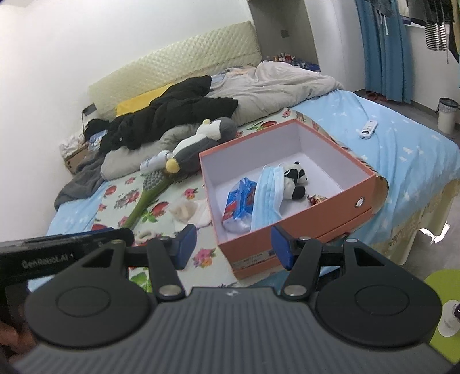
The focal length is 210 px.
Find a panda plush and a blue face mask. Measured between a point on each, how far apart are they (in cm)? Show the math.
Panda plush: pixel (294, 174), depth ≈ 51.2 cm
Blue face mask: pixel (270, 183), depth ≈ 49.2 cm
Difference in the image plane ≈ 6.8 cm
Depth difference = 51.2 - 49.2 = 2.0 cm
Total distance = √(difference in the image plane² + depth difference²) = √(6.8² + 2.0²) = 7.1 cm
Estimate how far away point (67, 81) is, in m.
1.622
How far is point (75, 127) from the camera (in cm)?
178.9
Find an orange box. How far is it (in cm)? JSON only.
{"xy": [337, 177], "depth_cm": 48.4}
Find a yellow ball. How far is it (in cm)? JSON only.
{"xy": [173, 168], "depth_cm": 67.3}
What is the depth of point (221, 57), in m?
1.931
